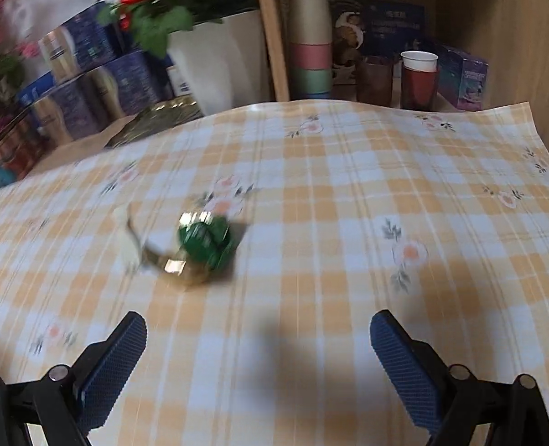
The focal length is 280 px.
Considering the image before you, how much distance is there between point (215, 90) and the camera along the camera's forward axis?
410mm

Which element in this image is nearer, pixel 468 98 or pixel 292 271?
pixel 292 271

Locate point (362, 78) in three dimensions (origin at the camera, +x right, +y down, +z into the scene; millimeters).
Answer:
(157, -254, 430)

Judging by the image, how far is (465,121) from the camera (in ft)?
1.194

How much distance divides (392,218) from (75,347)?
0.300m

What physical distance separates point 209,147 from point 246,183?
0.110 meters

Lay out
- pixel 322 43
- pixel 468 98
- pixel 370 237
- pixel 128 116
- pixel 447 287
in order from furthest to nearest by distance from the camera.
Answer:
pixel 128 116 → pixel 468 98 → pixel 322 43 → pixel 370 237 → pixel 447 287

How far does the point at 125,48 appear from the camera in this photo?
52.7cm

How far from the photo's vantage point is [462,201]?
0.241 m

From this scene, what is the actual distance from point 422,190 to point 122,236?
0.313m

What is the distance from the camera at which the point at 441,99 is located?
0.472m

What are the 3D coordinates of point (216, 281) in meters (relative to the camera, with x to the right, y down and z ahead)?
(-0.045, 0.045, 0.214)

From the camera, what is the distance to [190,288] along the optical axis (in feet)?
0.693

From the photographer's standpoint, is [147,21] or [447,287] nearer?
[447,287]

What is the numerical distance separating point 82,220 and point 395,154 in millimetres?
391

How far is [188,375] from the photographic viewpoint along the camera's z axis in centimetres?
16.1

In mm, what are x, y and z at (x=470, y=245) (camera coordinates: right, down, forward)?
(174, 17, 204)

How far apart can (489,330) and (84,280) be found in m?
0.355

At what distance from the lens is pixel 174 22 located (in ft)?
0.857

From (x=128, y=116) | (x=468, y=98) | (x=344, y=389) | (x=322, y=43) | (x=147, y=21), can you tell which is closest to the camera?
(x=344, y=389)

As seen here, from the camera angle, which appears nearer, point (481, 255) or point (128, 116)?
point (481, 255)

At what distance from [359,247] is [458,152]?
22.2 cm

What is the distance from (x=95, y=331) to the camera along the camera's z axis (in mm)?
187
